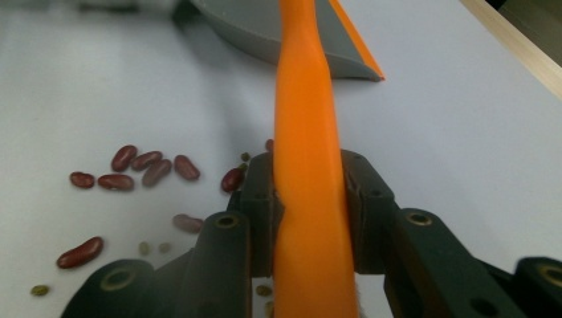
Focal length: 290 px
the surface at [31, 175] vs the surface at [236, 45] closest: The surface at [31, 175]
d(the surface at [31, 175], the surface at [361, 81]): 212 mm
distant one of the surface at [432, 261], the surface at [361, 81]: The surface at [361, 81]
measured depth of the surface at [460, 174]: 182 mm
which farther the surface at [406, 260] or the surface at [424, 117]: The surface at [424, 117]
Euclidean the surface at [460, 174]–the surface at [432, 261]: 154 mm
